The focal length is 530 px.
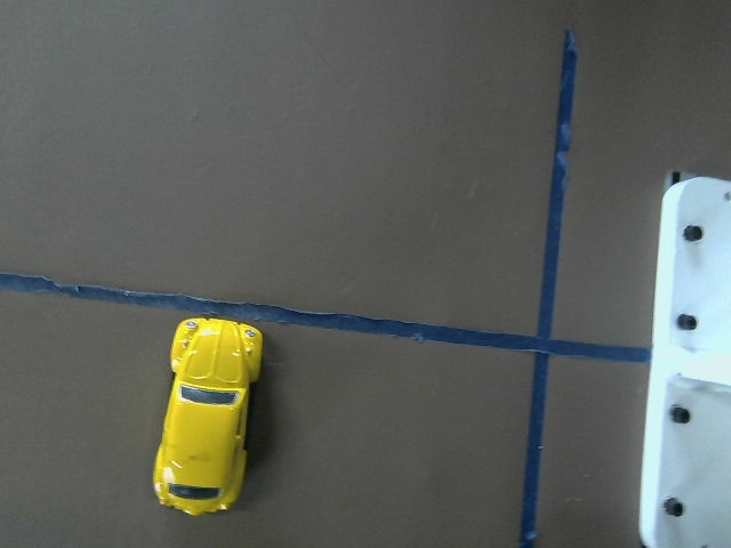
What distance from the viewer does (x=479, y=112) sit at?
0.322 m

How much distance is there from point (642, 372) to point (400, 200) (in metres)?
0.191

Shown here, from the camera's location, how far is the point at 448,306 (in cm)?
31.9

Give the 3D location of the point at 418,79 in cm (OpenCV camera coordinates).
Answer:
(3.1, -11.8, 31.6)

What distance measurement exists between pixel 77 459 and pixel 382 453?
0.168 meters

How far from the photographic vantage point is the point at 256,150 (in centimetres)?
30.1

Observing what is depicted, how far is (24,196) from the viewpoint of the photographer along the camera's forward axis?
28.3 centimetres

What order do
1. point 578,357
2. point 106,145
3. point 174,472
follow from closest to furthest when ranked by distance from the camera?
point 174,472
point 106,145
point 578,357

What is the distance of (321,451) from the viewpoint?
30.7 centimetres

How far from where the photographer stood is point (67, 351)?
286 mm

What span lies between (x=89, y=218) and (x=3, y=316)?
68 mm

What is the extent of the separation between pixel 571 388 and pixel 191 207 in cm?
25.3

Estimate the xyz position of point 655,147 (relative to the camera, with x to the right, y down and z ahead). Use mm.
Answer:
(186, -83, 341)

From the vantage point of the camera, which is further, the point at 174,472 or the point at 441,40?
the point at 441,40

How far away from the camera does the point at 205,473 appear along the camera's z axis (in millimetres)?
266

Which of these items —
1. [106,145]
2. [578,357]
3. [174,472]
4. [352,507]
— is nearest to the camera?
[174,472]

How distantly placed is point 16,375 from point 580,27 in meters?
0.387

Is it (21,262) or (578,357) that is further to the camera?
(578,357)

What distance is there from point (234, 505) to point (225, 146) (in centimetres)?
20.2

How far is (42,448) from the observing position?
0.931 feet

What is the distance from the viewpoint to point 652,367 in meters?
0.341

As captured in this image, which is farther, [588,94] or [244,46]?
[588,94]

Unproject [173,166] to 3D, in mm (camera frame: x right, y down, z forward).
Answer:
(-107, -62, 294)
